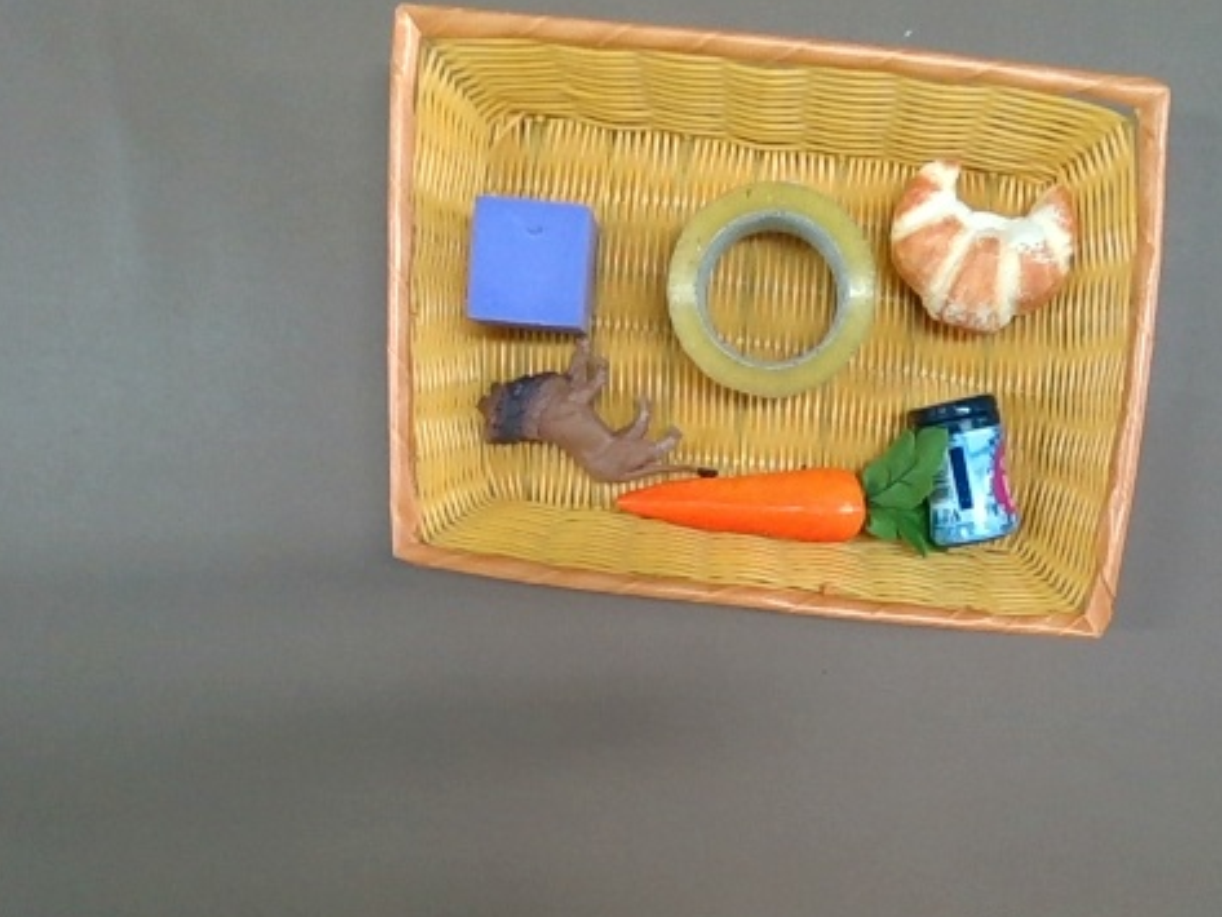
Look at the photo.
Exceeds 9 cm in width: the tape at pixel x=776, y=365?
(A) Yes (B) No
(A)
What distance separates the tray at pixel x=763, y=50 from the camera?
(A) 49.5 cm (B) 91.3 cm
(A)
